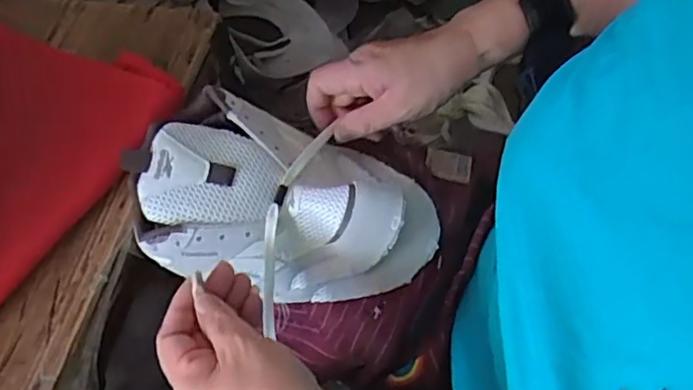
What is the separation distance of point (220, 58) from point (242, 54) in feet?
0.495

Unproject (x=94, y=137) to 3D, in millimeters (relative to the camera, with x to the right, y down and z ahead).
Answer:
(-250, -57, 627)

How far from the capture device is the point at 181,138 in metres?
0.468

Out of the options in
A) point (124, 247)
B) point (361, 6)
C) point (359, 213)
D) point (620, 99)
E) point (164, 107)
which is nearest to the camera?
point (620, 99)

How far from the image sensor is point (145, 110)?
0.587m

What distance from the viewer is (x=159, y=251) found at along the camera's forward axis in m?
0.462

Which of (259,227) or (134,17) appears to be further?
(134,17)

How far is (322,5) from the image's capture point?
101.2cm

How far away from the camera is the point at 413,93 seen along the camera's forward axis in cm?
47.5

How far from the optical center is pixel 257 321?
44.9cm

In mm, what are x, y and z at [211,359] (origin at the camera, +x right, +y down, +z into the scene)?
(-82, 99, 381)

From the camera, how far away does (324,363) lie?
20.23 inches

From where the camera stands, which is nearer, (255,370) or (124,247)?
(255,370)

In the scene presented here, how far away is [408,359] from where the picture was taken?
509 mm

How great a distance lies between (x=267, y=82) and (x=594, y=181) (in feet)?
1.755

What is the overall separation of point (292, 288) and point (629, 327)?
0.921ft

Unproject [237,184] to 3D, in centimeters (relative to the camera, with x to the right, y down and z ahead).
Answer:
(-7.9, -0.7, 46.0)

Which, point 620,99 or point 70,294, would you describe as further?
point 70,294

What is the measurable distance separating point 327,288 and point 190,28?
28.2 cm

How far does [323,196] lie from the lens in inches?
18.05

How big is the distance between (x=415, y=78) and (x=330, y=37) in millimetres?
438

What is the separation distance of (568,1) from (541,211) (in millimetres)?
224

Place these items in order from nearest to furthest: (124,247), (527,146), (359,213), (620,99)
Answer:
(620,99) < (527,146) < (359,213) < (124,247)
